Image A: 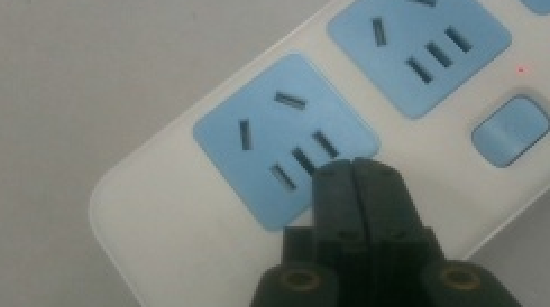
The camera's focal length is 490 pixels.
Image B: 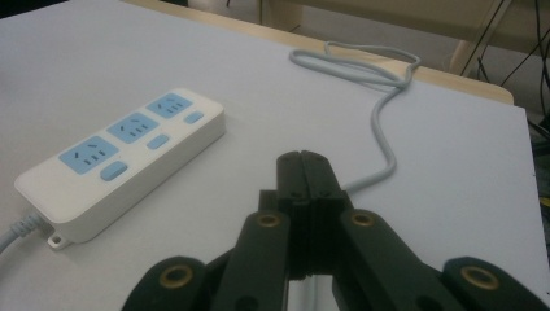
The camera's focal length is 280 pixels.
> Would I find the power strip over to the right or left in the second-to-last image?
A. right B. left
A. right
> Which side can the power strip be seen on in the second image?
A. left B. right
A. left
